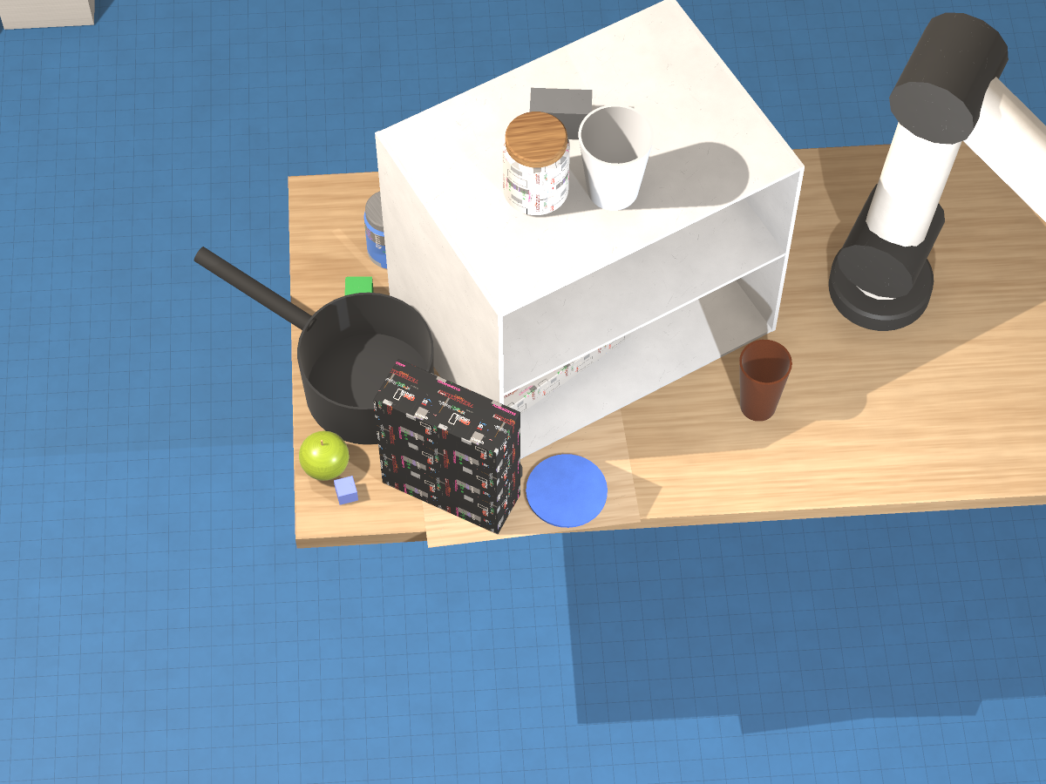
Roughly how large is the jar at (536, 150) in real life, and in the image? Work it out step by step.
Physical span ≈ 12.1 cm
Edges: (536, 111), (536, 214)
Span in pixels = 214 − 111 = 103 px
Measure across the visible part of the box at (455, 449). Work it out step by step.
Physical span ≈ 20.1 cm
Edges: (374, 413), (519, 478)
Span in pixels = √((519 − 374)² + (478 − 413)²) = 159 px
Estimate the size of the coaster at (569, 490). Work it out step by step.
Physical span ≈ 10.0 cm
Edges: (526, 490), (607, 490)
Span in pixels = 607 − 526 = 81 px
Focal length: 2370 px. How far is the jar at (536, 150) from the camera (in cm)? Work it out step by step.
Distance = focal length × physical span / span in pixels = 2370 × 12.1 / 103 = 278.4 cm
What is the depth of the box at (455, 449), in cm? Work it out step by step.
Distance = focal length × physical span / span in pixels = 2370 × 20.1 / 159 = 299.6 cm
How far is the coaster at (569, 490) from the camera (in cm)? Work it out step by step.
Distance = focal length × physical span / span in pixels = 2370 × 10.0 / 81 = 292.6 cm
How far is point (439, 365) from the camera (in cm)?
301.0
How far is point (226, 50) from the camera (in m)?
4.096
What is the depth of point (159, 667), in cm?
352.0
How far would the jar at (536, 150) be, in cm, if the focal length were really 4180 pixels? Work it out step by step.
Distance = focal length × physical span / span in pixels = 4180 × 12.1 / 103 = 491.0 cm
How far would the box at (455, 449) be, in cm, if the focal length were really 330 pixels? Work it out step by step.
Distance = focal length × physical span / span in pixels = 330 × 20.1 / 159 = 41.7 cm
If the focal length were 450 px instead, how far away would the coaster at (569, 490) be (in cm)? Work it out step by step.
Distance = focal length × physical span / span in pixels = 450 × 10.0 / 81 = 55.6 cm
